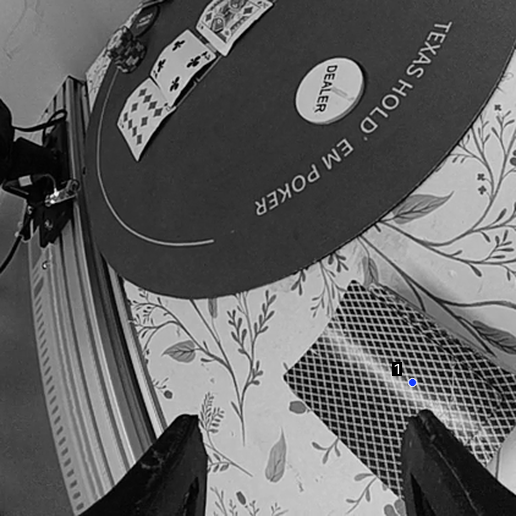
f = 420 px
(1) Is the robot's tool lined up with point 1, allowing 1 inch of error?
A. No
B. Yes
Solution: A.
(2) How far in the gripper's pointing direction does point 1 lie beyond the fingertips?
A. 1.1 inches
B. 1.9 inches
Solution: B.
